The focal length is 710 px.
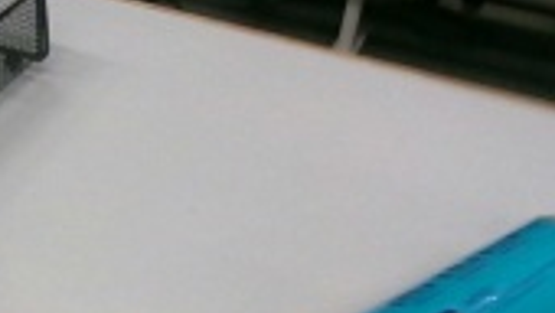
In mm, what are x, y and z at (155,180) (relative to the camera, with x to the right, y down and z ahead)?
(-66, 13, 374)

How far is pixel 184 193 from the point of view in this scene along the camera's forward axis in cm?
37.0

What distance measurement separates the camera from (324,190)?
386mm

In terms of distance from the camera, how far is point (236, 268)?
1.089ft

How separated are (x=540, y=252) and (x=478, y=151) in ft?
0.520

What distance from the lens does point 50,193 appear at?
1.166 ft

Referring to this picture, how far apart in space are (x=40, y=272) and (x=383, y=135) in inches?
8.66

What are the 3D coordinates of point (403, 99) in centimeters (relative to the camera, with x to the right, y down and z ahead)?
(7.9, -3.5, 47.0)

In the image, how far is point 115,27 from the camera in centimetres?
50.0

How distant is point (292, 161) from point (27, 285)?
164mm

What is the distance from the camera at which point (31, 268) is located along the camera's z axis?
314 millimetres

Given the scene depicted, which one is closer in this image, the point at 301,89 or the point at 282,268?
the point at 282,268

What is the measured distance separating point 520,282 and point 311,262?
0.343ft

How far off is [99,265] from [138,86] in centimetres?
15.6

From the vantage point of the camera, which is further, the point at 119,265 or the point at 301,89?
the point at 301,89

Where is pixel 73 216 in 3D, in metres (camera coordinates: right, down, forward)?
(-0.102, 0.030, 0.345)

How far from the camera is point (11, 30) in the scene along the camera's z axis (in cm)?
43.0

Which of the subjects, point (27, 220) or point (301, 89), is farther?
point (301, 89)

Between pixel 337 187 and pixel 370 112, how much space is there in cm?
8.1

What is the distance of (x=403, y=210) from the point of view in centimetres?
38.2

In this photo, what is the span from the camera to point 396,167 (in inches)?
16.20
